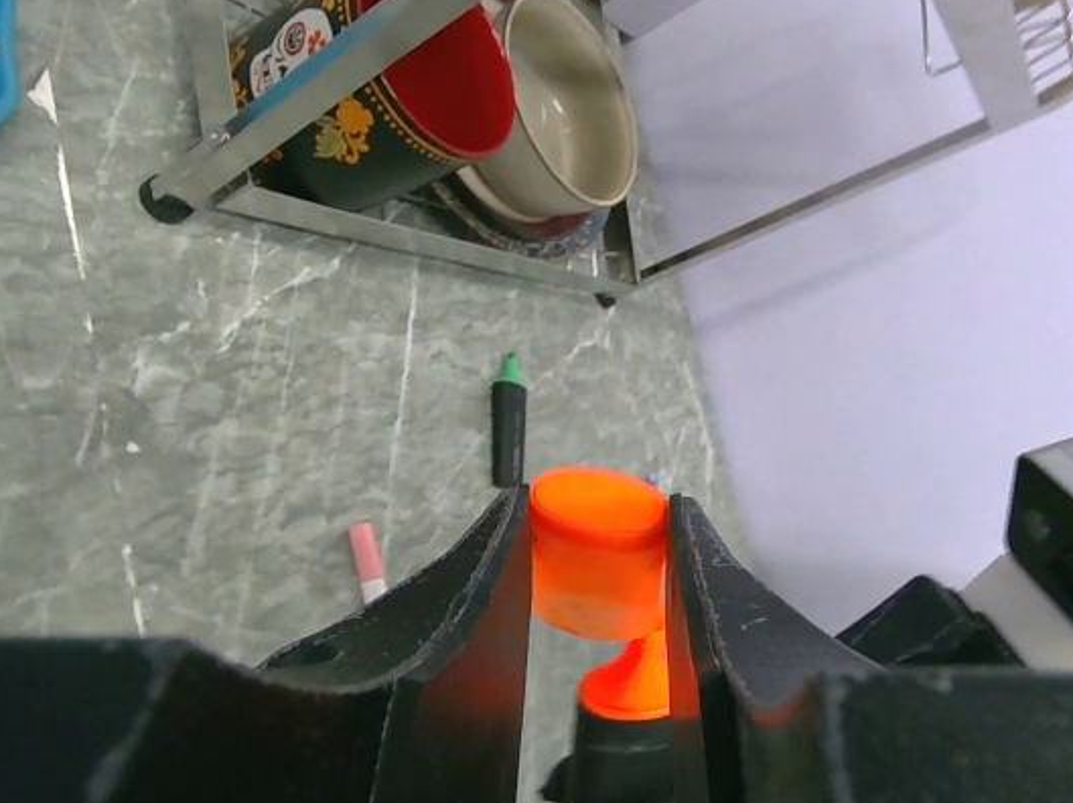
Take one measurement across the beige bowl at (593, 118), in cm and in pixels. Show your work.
Physical size ≈ 14.7 cm
Edges: (546, 217), (582, 16)
Size in pixels = √((582 − 546)² + (217 − 16)²) = 204 px
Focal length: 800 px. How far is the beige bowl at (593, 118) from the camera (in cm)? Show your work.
Distance = focal length × physical size ÷ size in pixels = 800 × 14.7 ÷ 204 = 57.6 cm
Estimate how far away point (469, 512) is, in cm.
50.4
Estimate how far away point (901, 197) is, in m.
0.789
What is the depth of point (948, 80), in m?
0.763
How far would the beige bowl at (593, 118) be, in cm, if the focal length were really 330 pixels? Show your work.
Distance = focal length × physical size ÷ size in pixels = 330 × 14.7 ÷ 204 = 23.8 cm
